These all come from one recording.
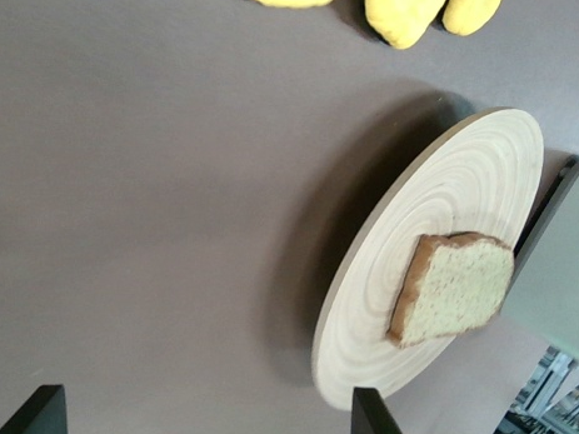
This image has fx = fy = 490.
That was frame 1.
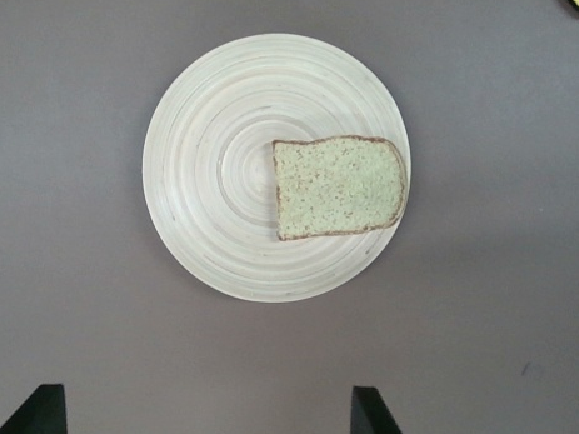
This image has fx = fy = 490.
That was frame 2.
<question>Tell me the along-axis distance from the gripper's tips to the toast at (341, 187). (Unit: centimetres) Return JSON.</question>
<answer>{"estimate_cm": 39.1}</answer>
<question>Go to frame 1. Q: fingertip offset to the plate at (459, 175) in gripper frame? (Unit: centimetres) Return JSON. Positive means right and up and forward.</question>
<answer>{"right_cm": 19.9, "up_cm": 8.8, "forward_cm": 25.9}</answer>
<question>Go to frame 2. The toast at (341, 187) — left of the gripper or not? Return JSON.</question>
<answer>{"estimate": false}</answer>
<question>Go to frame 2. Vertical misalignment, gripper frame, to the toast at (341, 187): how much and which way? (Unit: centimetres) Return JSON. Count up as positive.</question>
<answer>{"up_cm": 7.7}</answer>
